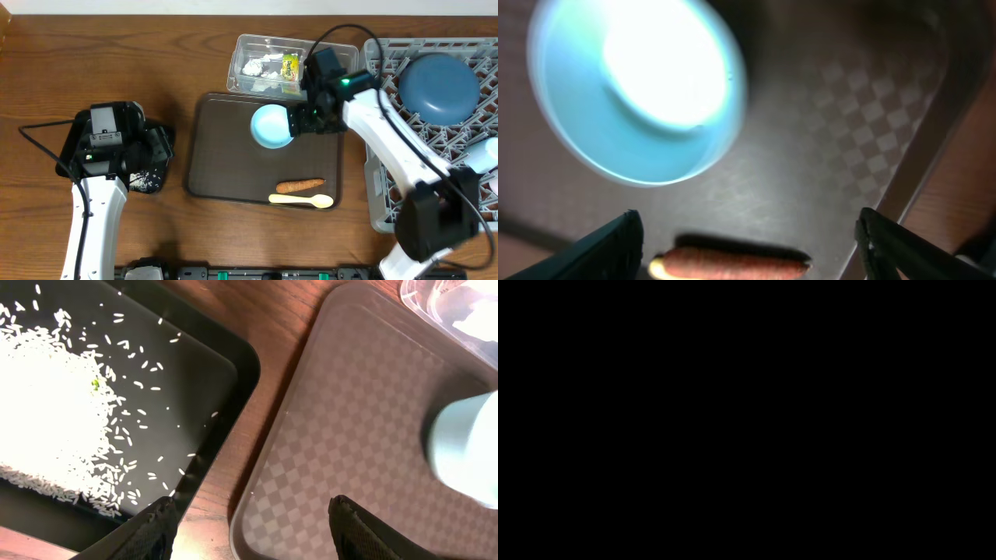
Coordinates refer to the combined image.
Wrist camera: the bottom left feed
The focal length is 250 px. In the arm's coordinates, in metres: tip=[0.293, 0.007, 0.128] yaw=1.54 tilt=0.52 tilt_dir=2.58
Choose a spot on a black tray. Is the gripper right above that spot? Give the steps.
Black tray: at (225, 366)
Spot straight below the gripper: (213, 463)
Gap right in the image ≈ 0.016 m
Gap up in the image ≈ 0.081 m
Image right, in the arm's axes = (cos(yaw), sin(yaw)) = (cos(1.54), sin(1.54)) = (0.031, 1.000)
Image up, in the arm's axes = (-sin(yaw), cos(yaw)) = (-1.000, 0.031)
Move = gap right * image right + gap up * image up = 0.016 * (0.031, 1.000) + 0.081 * (-1.000, 0.031) = (-0.081, 0.019) m
Goal = tip + move = (0.293, 0.007) + (-0.081, 0.019) = (0.212, 0.026) m
Length of the move = sqrt((-0.081)^2 + 0.019^2) = 0.083 m
Lined up (within 0.02 m)? 0.083 >= 0.02, so no
